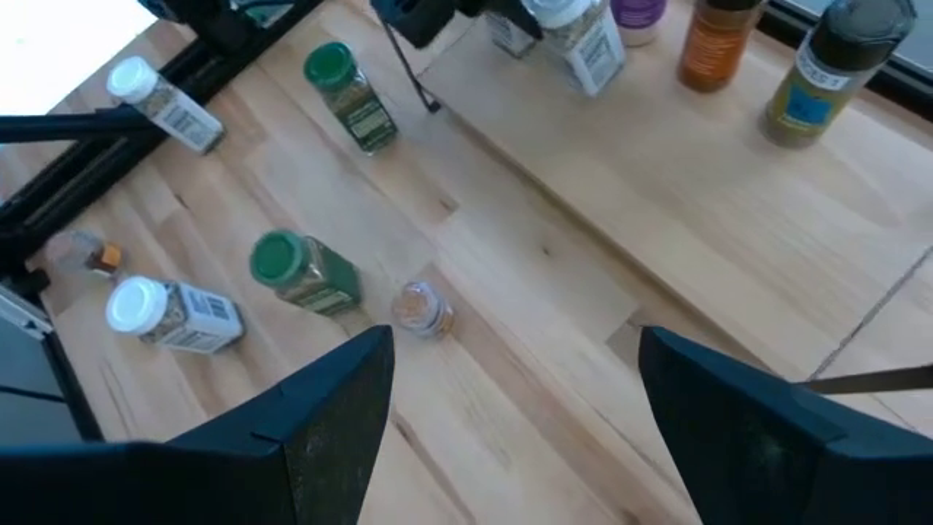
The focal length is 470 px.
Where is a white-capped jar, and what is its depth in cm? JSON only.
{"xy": [182, 318], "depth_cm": 38.8}
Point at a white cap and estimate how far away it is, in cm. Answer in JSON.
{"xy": [137, 304], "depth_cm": 36.7}
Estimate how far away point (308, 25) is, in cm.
57.4
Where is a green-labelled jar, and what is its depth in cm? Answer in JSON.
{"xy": [312, 277], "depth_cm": 36.0}
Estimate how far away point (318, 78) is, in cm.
39.6
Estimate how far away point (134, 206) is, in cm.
54.4
